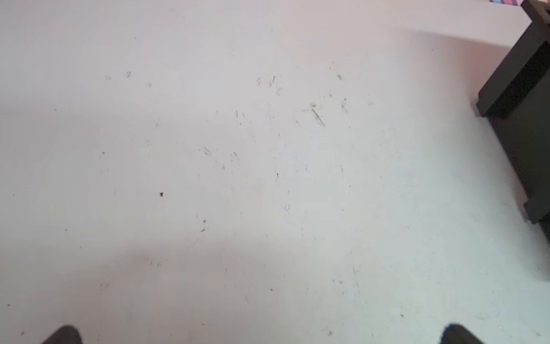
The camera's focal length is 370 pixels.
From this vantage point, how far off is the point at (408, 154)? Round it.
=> 26 cm
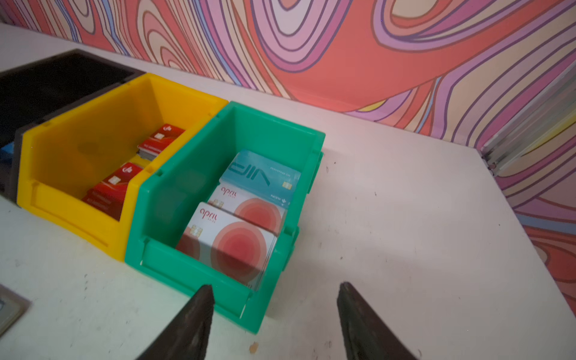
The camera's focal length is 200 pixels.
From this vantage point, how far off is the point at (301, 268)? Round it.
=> 21 cm
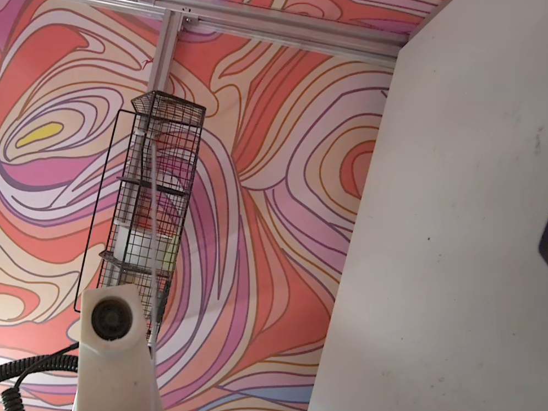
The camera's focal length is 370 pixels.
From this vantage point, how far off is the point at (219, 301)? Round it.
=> 67 cm
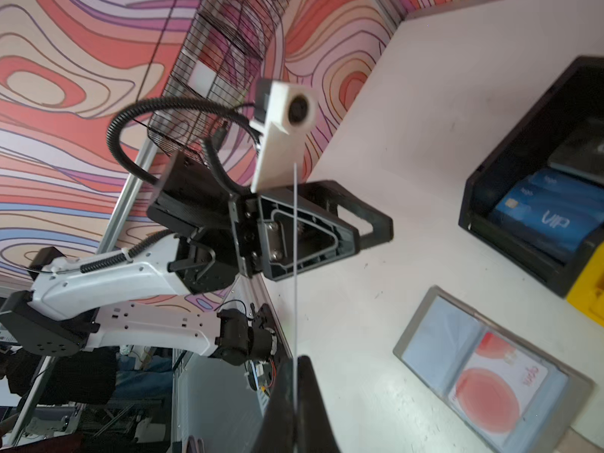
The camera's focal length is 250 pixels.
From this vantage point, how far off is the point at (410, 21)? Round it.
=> 60 cm
